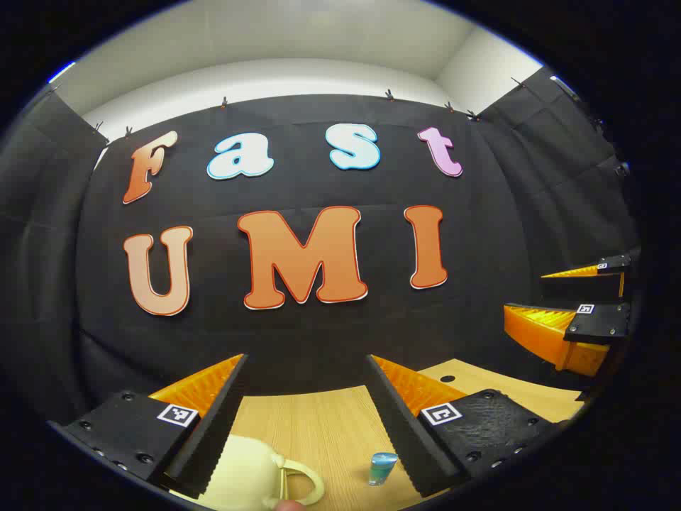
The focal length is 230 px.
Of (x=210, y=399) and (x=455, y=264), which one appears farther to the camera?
(x=455, y=264)

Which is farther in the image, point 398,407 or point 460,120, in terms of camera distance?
point 460,120

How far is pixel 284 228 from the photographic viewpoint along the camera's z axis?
702 millimetres

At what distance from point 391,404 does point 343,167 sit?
31.84 inches

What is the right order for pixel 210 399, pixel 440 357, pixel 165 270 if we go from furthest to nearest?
pixel 440 357
pixel 165 270
pixel 210 399

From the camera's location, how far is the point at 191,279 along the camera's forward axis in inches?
24.67

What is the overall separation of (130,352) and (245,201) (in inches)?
32.88

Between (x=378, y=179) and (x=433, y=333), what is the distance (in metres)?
0.684

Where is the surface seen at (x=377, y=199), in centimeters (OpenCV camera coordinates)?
(13.5, -22.1, 77.4)

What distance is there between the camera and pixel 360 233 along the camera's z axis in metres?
0.752

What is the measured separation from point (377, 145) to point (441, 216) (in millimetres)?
399

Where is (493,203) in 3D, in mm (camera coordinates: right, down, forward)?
(691, -260, 821)

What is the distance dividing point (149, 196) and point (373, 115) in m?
1.007

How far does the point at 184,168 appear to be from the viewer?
0.649 m

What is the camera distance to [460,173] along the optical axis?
850 millimetres

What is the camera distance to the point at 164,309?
0.589m

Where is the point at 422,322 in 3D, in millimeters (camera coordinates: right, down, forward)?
(310, 275, 772)

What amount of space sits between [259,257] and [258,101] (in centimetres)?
78.5

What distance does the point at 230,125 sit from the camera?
70.1 cm

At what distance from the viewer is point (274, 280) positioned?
2.261 feet

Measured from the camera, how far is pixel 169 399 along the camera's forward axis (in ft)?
0.190

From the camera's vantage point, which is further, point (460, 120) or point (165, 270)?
point (460, 120)

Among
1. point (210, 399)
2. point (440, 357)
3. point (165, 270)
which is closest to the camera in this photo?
point (210, 399)
